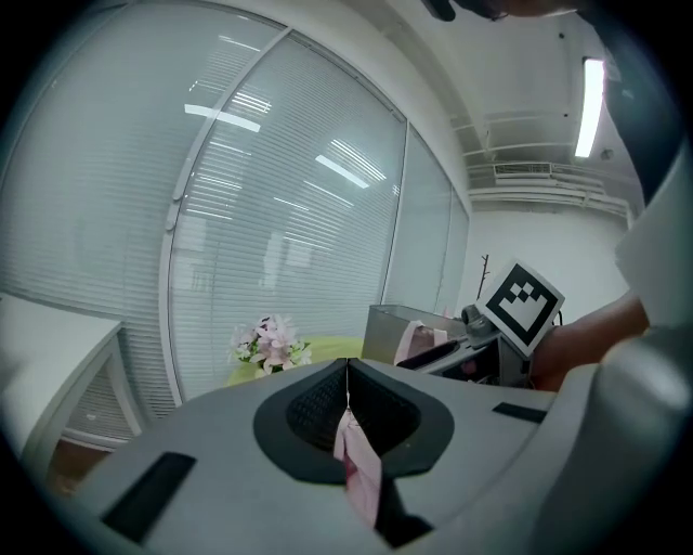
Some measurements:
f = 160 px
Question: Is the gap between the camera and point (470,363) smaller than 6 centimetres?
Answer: no

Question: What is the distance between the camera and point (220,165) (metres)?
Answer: 0.427 metres

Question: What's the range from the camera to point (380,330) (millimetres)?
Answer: 464 millimetres

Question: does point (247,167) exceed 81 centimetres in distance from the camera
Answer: no

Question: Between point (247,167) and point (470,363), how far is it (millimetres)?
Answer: 787 millimetres

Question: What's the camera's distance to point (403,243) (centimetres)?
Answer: 114.3 centimetres

